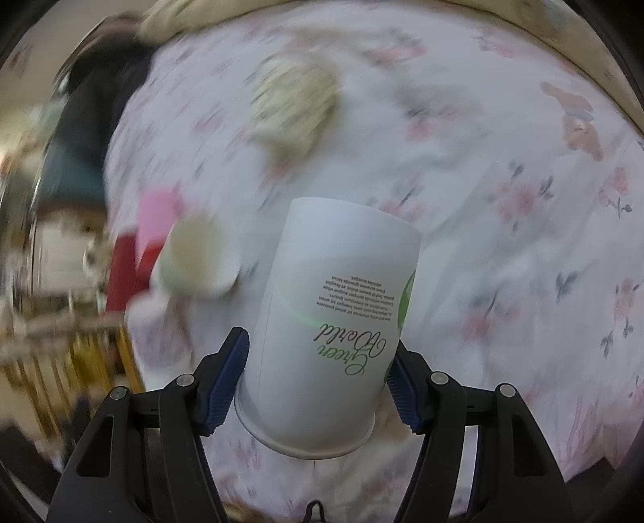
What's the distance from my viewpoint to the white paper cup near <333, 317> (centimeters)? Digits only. 7.3
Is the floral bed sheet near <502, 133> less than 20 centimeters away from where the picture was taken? yep
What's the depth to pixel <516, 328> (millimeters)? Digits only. 117
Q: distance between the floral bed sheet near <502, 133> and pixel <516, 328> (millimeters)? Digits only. 132
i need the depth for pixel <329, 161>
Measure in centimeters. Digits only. 18.5
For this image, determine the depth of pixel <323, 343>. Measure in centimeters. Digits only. 7.3
